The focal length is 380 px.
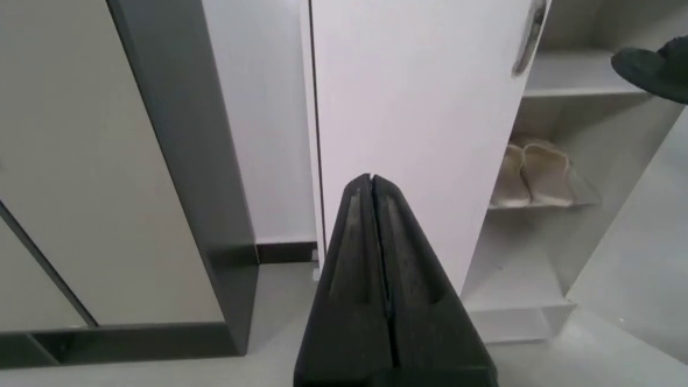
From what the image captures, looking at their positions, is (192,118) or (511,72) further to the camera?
(192,118)

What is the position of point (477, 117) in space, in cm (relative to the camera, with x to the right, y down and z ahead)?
(15.3, -8.7, 43.9)

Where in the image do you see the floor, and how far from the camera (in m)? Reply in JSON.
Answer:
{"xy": [279, 294], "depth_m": 0.869}

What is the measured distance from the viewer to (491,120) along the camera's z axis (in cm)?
44.2

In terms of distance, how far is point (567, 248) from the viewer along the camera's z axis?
703 millimetres

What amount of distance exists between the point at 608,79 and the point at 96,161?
2.157ft

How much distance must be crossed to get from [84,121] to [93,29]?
107 millimetres

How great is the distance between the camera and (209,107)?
0.601 metres

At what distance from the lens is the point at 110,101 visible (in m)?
0.407

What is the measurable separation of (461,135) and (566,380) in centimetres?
58.7

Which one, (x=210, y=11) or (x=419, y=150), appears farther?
(x=210, y=11)

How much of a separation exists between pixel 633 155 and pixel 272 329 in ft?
2.328

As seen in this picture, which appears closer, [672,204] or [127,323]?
[672,204]

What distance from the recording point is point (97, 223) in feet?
1.665

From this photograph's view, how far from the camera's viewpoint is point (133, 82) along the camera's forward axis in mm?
396

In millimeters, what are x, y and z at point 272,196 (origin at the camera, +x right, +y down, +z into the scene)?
(-154, 7, 820)

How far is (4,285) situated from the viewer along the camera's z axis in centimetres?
57.2

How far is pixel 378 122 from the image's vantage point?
44.0 cm
